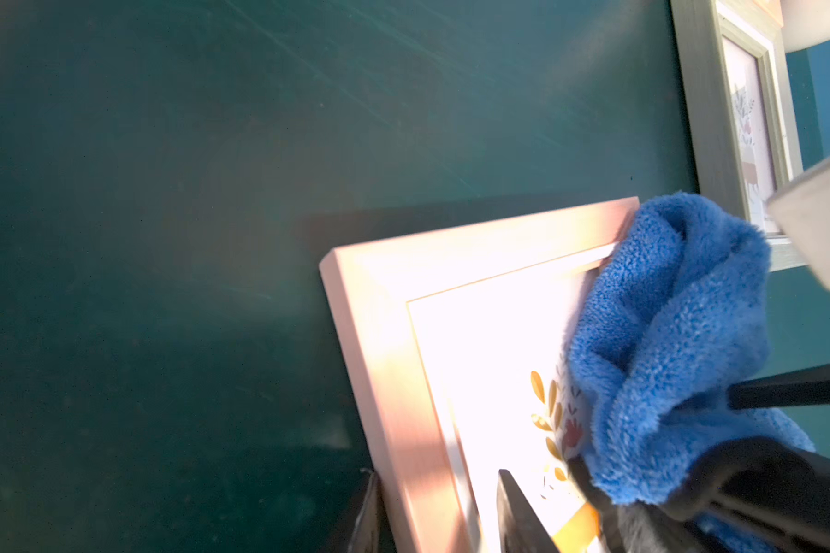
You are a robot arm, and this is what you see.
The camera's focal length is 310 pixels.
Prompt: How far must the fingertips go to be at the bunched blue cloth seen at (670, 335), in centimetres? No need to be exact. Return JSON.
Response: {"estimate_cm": 9}

